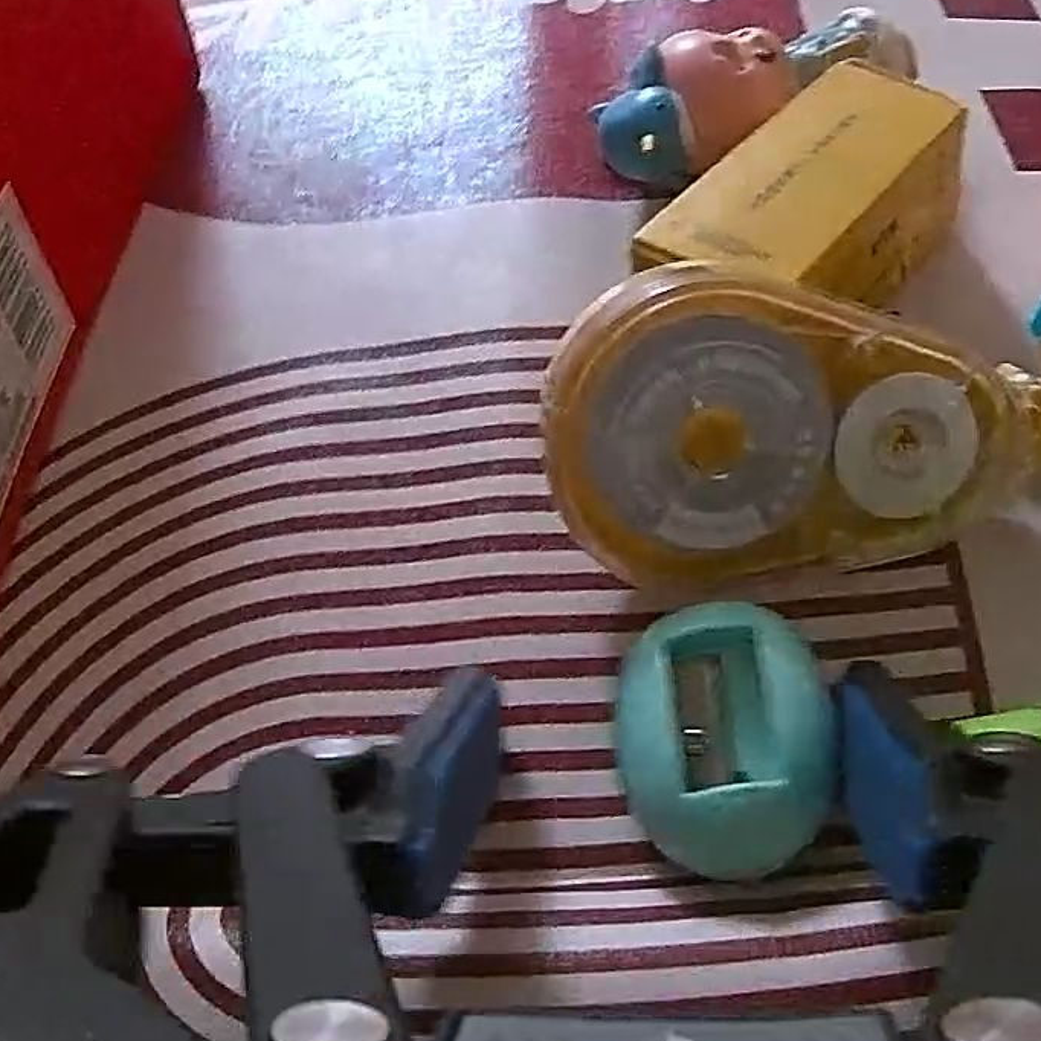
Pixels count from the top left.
The width across the teal egg-shaped sharpener at (725, 750) works out to 2.8 cm.
Of the yellow box at (835, 199) and the teal egg-shaped sharpener at (725, 750), the one farther from the camera is the yellow box.
